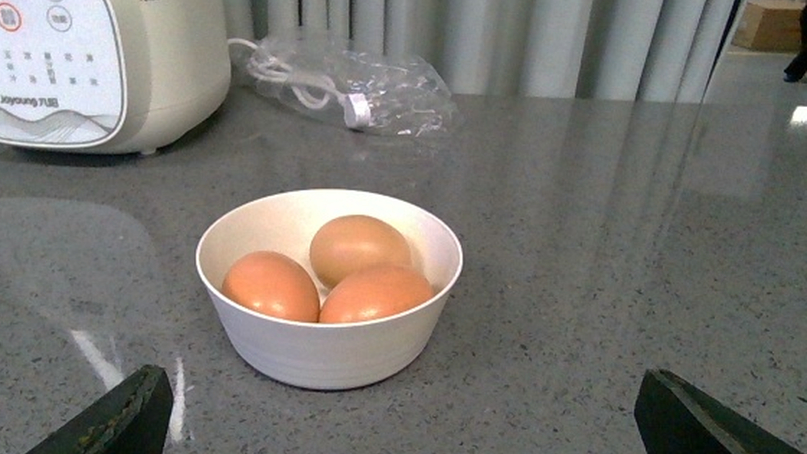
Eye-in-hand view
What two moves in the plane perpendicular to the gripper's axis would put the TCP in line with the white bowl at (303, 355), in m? 0.025 m left, then 0.076 m down.
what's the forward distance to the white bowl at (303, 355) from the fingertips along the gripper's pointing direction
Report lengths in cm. 9.9 cm.
